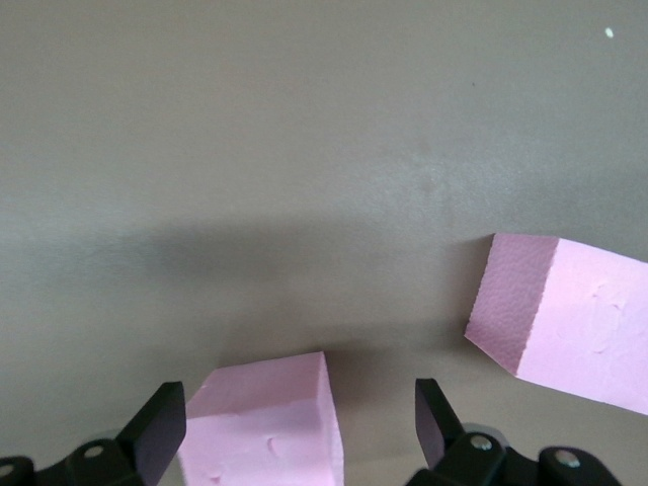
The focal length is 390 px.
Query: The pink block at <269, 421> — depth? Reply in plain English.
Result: Roughly 161 mm from the viewpoint.
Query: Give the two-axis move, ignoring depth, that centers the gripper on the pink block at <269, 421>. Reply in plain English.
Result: Approximately 13 mm to the left and 13 mm down.
